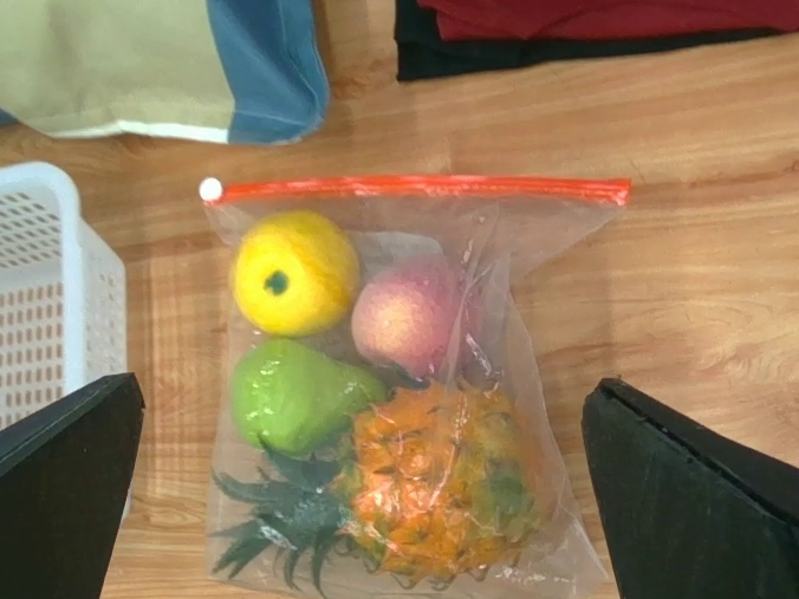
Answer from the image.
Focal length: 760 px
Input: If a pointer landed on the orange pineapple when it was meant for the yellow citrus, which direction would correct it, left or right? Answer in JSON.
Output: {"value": "left"}
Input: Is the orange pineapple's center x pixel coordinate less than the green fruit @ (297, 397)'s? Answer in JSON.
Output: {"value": "no"}
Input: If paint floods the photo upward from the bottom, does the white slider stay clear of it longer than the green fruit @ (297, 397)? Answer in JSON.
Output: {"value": "yes"}
